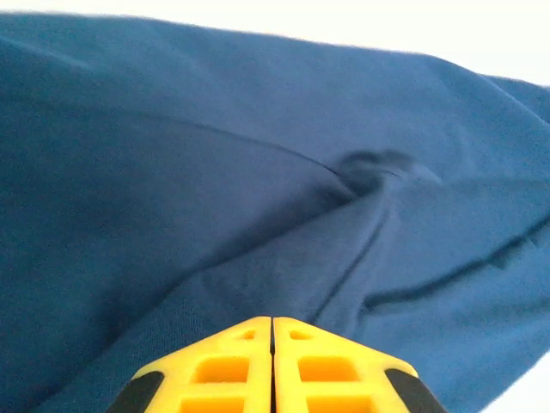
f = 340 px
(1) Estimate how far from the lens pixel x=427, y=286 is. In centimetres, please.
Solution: That's 20.6 cm.
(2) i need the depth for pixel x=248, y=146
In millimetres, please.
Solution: Roughly 146 mm.
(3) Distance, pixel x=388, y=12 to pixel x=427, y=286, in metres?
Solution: roughly 0.164 m
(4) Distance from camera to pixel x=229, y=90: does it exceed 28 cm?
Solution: no
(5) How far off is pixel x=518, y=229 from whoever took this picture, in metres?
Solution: 0.263 m.
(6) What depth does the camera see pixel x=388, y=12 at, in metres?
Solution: 0.193 m from the camera.
